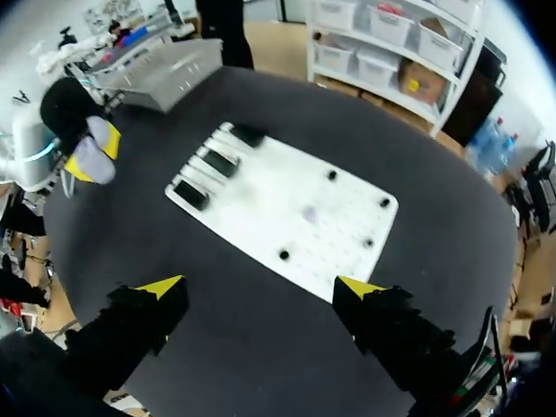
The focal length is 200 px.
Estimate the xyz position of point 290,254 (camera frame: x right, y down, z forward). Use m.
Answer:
(0.015, 0.052, 0.228)

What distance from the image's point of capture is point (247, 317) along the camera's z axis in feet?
0.679

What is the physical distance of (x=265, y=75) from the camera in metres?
0.386

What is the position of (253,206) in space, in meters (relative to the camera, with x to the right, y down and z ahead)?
(-0.031, -0.002, 0.253)

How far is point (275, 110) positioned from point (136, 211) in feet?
0.961

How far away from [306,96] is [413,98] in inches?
57.75

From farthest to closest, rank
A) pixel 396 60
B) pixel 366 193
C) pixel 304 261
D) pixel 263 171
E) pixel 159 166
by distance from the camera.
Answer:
pixel 396 60 > pixel 159 166 > pixel 263 171 > pixel 366 193 > pixel 304 261

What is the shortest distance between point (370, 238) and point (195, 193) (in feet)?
0.738

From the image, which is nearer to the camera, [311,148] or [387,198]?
[387,198]

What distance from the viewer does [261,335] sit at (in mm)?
198

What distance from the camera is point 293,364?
0.182 metres

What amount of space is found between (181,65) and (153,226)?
346mm

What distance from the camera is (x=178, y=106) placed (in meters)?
0.370

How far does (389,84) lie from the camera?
1.215 m

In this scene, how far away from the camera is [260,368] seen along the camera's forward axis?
18.1 centimetres

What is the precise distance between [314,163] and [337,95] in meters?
0.185

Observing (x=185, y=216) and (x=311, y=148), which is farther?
(x=311, y=148)

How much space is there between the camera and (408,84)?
3.548 ft

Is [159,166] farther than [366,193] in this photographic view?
Yes

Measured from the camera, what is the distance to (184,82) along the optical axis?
1.205 ft

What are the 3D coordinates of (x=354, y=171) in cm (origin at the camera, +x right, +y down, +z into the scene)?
(10.7, -5.2, 26.8)

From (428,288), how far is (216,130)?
1.335 feet

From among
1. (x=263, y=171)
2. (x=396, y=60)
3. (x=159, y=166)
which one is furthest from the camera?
(x=396, y=60)
